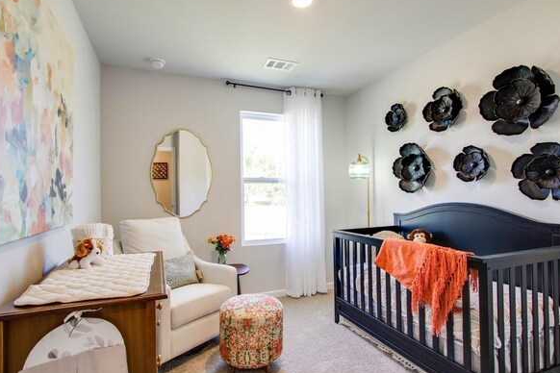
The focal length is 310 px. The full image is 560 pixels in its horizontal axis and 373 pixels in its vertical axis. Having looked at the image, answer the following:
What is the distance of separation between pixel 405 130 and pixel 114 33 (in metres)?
2.74

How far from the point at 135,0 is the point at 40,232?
160 centimetres

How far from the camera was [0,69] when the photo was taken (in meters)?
1.06

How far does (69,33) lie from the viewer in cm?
199

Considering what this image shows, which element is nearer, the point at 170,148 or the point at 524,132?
the point at 524,132

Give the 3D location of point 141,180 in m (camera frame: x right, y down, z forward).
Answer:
(-1.40, -0.06, 3.14)

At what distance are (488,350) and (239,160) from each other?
9.05 ft

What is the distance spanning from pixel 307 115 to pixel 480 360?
2854 mm

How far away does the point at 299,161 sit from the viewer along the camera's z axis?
3.68 metres

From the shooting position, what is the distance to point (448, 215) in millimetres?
2613

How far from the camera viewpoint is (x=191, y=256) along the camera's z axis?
2.76 metres

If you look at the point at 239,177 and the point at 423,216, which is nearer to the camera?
the point at 423,216

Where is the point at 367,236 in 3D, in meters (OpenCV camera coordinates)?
(0.69, 0.40, 2.45)

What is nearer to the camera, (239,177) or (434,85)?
(434,85)

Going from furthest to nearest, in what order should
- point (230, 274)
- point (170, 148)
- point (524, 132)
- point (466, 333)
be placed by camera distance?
point (170, 148), point (230, 274), point (524, 132), point (466, 333)

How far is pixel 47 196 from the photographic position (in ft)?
4.86

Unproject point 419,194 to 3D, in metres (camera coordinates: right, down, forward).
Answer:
(1.35, 0.08, 3.00)

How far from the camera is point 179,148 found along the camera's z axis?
10.8 ft

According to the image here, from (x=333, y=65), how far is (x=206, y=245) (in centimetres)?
230

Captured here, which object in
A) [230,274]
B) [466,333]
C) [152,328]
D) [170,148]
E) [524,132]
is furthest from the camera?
[170,148]

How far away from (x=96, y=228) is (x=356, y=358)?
194 centimetres

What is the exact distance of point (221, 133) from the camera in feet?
11.4

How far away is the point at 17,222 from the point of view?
3.85 ft
